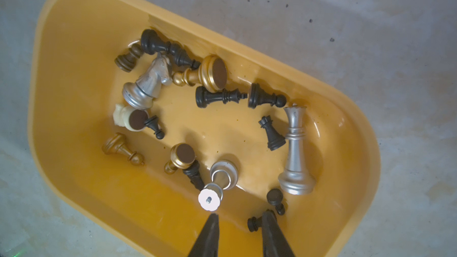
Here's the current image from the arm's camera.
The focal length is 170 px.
**I'd like the distance from the camera to the pawn near 260,97. In centimeters, please.**
14.9

**Work out whether, in its camera frame, the gripper shifts up or down to point straight at the pawn near 260,97.**
up

**Looking at the image, is the pawn near 260,97 situated on the gripper's left or right?**
right

